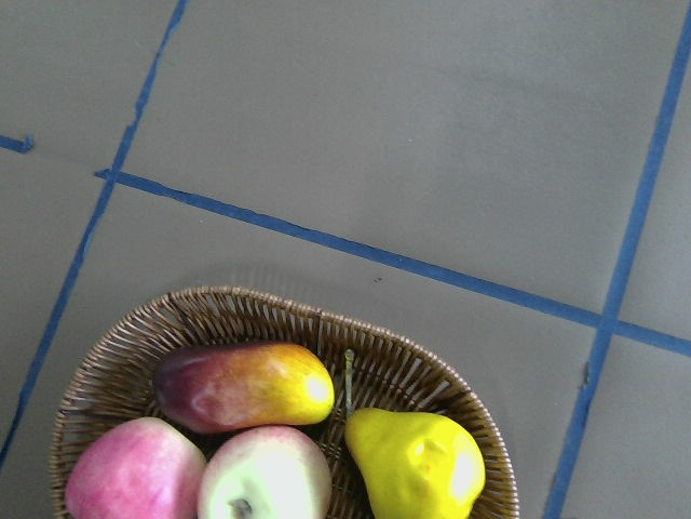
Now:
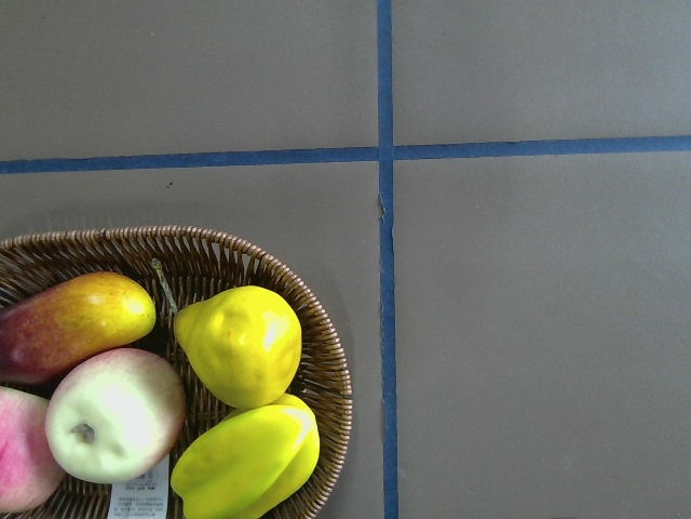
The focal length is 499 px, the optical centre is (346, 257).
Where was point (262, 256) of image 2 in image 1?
[467, 392]
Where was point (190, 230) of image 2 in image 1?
[403, 340]
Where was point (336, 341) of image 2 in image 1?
[515, 507]
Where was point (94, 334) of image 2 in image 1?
[277, 408]
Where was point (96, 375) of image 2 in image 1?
[270, 454]
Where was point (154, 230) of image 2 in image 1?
[368, 328]
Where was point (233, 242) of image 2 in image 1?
[442, 367]
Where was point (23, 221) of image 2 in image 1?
[229, 264]
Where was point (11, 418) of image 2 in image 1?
[171, 464]
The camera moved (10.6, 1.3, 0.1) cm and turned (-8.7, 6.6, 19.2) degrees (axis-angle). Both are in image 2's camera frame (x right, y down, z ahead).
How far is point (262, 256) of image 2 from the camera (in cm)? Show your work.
Match in image 1: (467, 392)
Lens distortion: small
Without the rotation = (467, 392) rotated by (8.7, -6.6, -19.2) degrees = (430, 277)
Shift in x = 430 - 262 = 168 px
Pixels from centre = 430 - 346 = 84 px
Depth = (focal length * move right - pixels from centre * move ahead) / shift = (499 * 10.6 - 84 * 0.1) / 168 = (5289.4 - 8.4) / 168 = 5281 / 168 = 31.4 cm
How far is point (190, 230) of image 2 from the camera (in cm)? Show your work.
Match in image 1: (403, 340)
Lens distortion: small
Without the rotation = (403, 340) rotated by (8.7, -6.6, -19.2) degrees = (357, 251)
Shift in x = 357 - 190 = 167 px
Pixels from centre = 357 - 346 = 11 px
Depth = (focal length * move right - pixels from centre * move ahead) / shift = (499 * 10.6 - 11 * 0.1) / 167 = (5289.4 - 1.1) / 167 = 5288.3 / 167 = 31.7 cm
